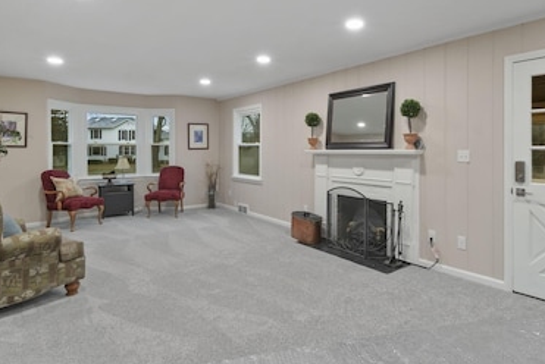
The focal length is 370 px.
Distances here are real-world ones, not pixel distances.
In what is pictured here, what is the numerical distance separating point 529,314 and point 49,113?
6.96 metres

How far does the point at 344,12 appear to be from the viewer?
2824 millimetres

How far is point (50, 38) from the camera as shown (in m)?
3.76

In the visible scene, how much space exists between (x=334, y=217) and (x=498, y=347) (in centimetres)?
275

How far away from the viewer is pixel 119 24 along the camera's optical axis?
10.7 ft

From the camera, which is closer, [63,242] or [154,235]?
[63,242]

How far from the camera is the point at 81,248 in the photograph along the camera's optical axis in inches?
132

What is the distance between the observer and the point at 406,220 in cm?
400

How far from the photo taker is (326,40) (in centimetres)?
358

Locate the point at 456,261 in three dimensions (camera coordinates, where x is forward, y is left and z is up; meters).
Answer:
(3.55, -1.82, -0.77)

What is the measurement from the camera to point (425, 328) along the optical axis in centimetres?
257

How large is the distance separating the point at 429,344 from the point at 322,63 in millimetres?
3389

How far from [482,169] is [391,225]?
1.19 metres

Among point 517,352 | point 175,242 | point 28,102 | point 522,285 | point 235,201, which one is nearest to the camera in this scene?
point 517,352

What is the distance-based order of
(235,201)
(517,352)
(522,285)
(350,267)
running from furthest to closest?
(235,201), (350,267), (522,285), (517,352)

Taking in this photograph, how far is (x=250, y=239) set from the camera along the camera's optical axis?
5161mm

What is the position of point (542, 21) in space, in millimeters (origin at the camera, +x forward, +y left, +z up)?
(2744, -2228, 1324)

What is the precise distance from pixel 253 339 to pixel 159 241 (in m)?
2.98

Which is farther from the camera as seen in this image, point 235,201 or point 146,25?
point 235,201

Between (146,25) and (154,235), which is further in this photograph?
(154,235)

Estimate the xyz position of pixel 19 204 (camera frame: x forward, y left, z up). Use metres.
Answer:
(6.07, 3.83, -0.31)

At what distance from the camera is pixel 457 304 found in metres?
2.93

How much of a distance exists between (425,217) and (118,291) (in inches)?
119
